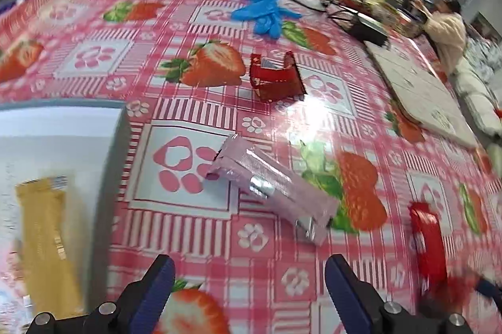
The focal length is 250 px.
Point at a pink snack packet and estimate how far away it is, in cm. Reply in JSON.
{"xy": [276, 182], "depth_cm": 15.8}
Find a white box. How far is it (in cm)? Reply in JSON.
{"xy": [115, 146], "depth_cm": 12.3}
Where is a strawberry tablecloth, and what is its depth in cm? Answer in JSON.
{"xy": [191, 90], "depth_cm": 19.0}
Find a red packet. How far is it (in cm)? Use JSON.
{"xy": [276, 76], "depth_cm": 19.0}
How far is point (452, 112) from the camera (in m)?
0.323
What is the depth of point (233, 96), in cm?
20.0
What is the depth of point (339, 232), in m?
0.170
